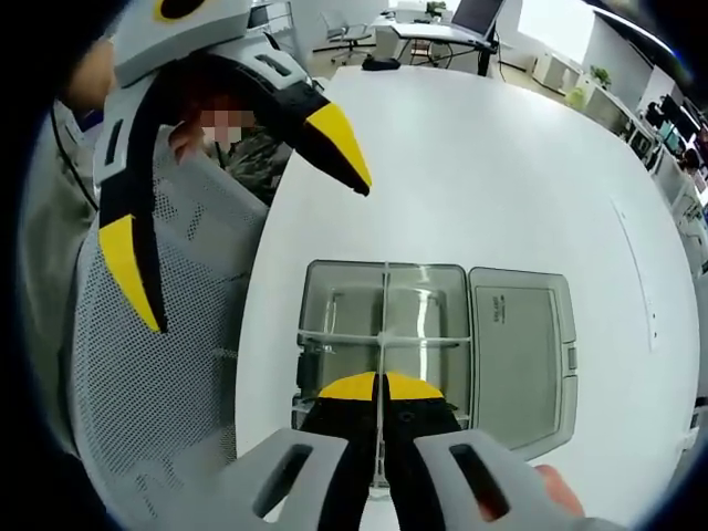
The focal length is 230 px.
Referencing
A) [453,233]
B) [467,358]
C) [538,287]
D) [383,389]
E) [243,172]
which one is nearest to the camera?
[383,389]

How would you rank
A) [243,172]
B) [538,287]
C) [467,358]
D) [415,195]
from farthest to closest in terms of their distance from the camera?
[243,172] > [415,195] > [538,287] > [467,358]

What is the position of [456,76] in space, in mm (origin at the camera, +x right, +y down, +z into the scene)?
(225, -511, 432)

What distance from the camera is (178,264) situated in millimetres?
175

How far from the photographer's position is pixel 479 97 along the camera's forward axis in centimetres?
37.4

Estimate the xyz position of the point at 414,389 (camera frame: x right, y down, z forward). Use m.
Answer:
(0.018, 0.050, 0.086)

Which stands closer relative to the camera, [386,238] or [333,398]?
[333,398]

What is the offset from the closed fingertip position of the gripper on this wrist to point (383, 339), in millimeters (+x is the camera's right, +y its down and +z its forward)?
(-2, 3, 61)

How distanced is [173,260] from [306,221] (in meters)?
0.15

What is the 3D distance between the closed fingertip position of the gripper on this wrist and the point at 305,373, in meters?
0.06

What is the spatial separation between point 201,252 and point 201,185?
70 millimetres

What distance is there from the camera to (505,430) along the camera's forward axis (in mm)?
136

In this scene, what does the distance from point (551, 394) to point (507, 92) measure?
0.68m

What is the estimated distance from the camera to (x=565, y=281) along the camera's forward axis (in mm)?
169

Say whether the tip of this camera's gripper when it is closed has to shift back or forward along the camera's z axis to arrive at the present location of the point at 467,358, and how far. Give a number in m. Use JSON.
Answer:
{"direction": "forward", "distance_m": 0.019}

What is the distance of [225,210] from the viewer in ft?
0.69

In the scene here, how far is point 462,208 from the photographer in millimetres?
242

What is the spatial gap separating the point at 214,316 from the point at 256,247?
0.314ft

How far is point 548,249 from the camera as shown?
0.713 ft

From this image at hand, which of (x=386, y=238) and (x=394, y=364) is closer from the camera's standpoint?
(x=394, y=364)

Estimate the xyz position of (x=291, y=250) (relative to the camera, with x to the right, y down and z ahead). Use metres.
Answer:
(-0.082, -0.019, 0.228)

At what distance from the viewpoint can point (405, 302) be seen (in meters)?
0.20

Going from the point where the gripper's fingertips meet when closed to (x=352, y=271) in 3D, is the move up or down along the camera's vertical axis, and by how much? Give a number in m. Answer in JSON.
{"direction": "up", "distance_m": 0.053}

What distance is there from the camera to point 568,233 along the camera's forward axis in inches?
8.88

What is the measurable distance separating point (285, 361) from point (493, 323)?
0.588 ft

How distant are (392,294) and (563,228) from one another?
9.86 inches

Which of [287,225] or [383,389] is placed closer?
[383,389]
